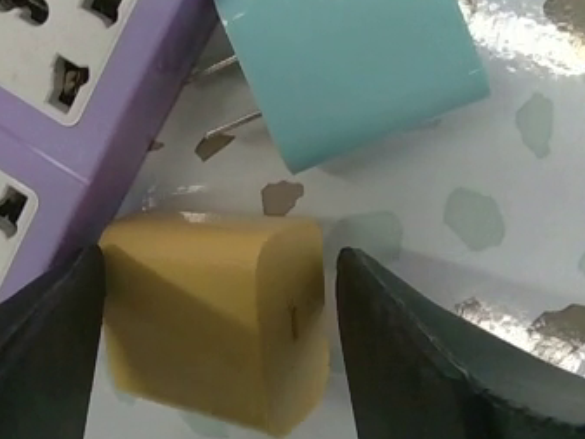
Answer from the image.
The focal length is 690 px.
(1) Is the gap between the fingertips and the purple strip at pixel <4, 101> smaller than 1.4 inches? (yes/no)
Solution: no
